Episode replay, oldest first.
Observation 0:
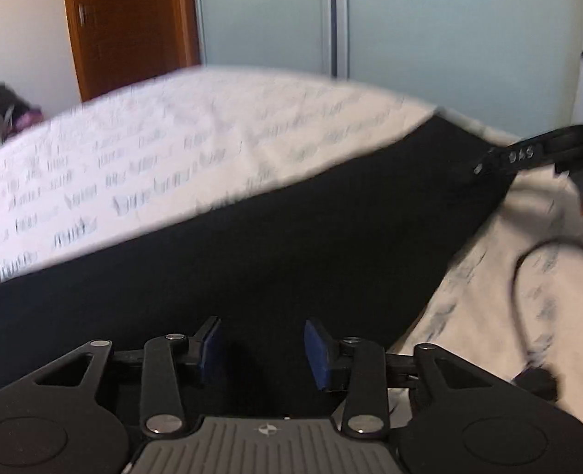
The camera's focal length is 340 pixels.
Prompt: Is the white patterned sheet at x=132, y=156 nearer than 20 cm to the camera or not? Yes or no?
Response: no

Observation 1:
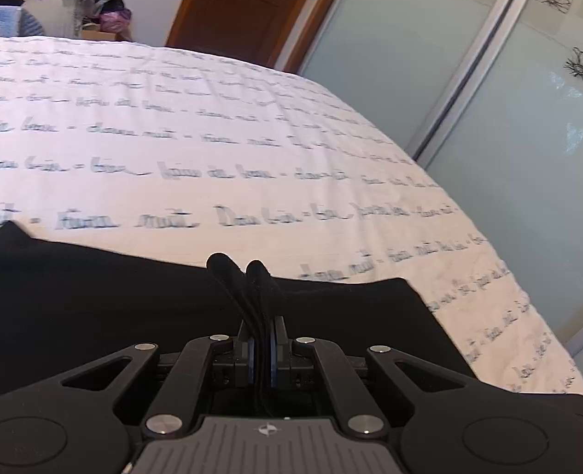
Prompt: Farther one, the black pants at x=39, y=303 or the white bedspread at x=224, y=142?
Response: As for the black pants at x=39, y=303 and the white bedspread at x=224, y=142, the farther away is the white bedspread.

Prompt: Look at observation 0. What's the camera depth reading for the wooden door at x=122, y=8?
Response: The depth at the wooden door at x=122, y=8 is 180.8 cm.

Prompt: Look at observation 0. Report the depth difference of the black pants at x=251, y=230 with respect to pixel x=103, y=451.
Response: The black pants at x=251, y=230 sit deeper in the scene than pixel x=103, y=451, by 17.3 cm.

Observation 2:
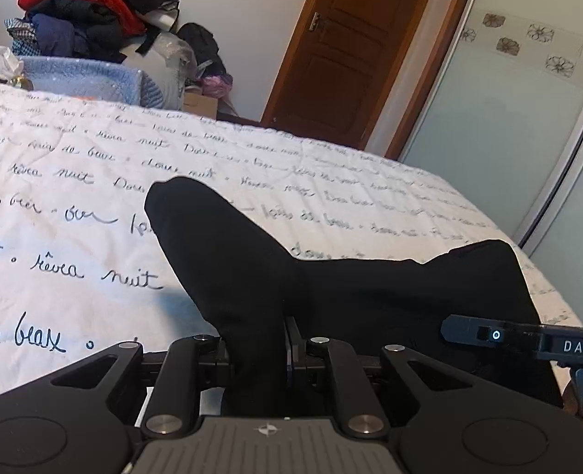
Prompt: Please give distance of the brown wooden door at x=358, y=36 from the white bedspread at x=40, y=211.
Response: The Euclidean distance from the brown wooden door at x=358, y=36 to the white bedspread at x=40, y=211 measures 248.8 cm.

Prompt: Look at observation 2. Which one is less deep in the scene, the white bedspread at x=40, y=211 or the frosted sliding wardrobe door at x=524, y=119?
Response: Of the white bedspread at x=40, y=211 and the frosted sliding wardrobe door at x=524, y=119, the shallower in depth is the white bedspread.

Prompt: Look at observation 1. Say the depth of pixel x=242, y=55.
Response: The camera is separated from pixel x=242, y=55 by 231.9 cm.

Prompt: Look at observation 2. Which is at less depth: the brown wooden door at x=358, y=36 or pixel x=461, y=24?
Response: The nearer to the camera, of the brown wooden door at x=358, y=36 and pixel x=461, y=24, is pixel x=461, y=24.

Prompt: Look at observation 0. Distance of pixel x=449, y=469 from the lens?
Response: The distance between the lens and pixel x=449, y=469 is 4.5 cm.

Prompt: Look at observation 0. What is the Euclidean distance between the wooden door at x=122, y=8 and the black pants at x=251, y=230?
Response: In the real scene, the wooden door at x=122, y=8 and the black pants at x=251, y=230 are separated by 253.8 cm, point to point.

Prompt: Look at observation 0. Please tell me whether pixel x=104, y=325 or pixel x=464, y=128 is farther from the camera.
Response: Between pixel x=104, y=325 and pixel x=464, y=128, the one lying at greater depth is pixel x=464, y=128.

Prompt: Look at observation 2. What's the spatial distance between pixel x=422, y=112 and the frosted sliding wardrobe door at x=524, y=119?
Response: The estimated distance from the frosted sliding wardrobe door at x=524, y=119 to pixel x=422, y=112 is 55.8 cm.

